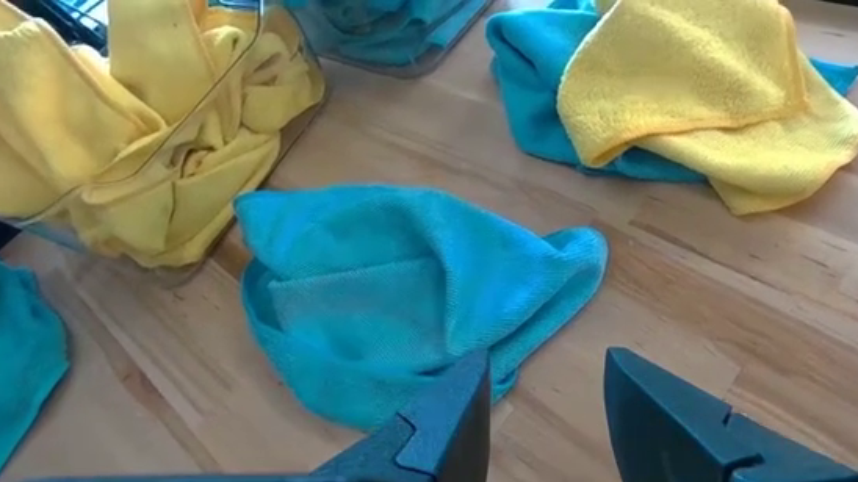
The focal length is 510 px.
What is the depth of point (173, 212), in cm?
36.9
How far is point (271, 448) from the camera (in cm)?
30.4
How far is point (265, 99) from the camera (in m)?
0.402
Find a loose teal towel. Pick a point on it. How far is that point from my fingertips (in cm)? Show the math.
Where the fingertips would meet: at (555, 368), depth ≈ 10.9 cm
Loose teal towel: at (393, 298), depth ≈ 31.1 cm
Ahead = object depth − fingertip depth = 31.1 − 10.9 = 20.2 cm
Right of the fingertips ≈ -7.9 cm
Down from the fingertips ≈ -0.9 cm
Distance = √(ahead² + right² + down²) = √(20.2² + (-7.9)² + (-0.9)²) = 21.7 cm
